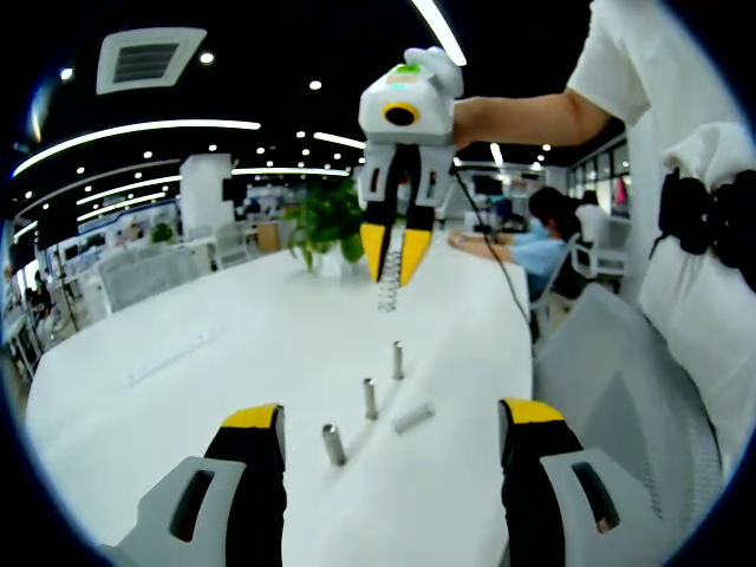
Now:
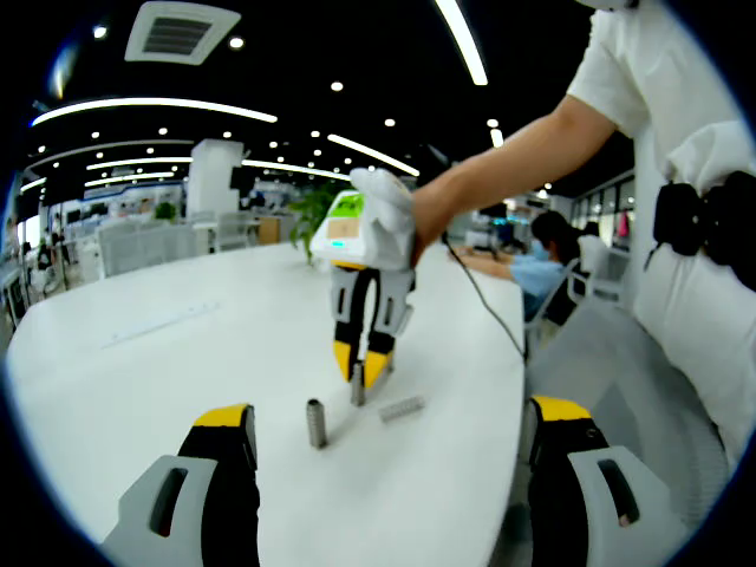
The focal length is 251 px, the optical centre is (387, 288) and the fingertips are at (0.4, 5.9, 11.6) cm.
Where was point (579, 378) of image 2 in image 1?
[584, 369]
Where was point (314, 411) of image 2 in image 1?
[330, 436]
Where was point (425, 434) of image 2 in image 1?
[436, 442]
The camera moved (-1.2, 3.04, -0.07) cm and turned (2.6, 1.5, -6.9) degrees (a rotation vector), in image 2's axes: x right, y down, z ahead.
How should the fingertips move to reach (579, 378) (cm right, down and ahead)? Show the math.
Same point in image 1: (584, 369)
Lens distortion: too large to triangulate
Depth by eye ≈ 23.0 cm
Right of the camera ≈ 23.8 cm
Down from the camera ≈ 11.2 cm
From the fingertips = (right, down, depth) − fingertips = (23.8, 11.2, 23.0) − (0.4, 5.9, 11.6) = (23.4, 5.3, 11.4) cm
Between the fingers? no
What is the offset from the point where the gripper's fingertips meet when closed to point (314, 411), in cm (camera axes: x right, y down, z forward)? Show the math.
Same point in image 1: (330, 436)
Lens distortion: too large to triangulate
Depth by eye ≈ 18.1 cm
Right of the camera ≈ -5.9 cm
Down from the camera ≈ 10.0 cm
From the fingertips = (right, down, depth) − fingertips = (-5.9, 10.0, 18.1) − (0.4, 5.9, 11.6) = (-6.3, 4.1, 6.5) cm
Between the fingers? no
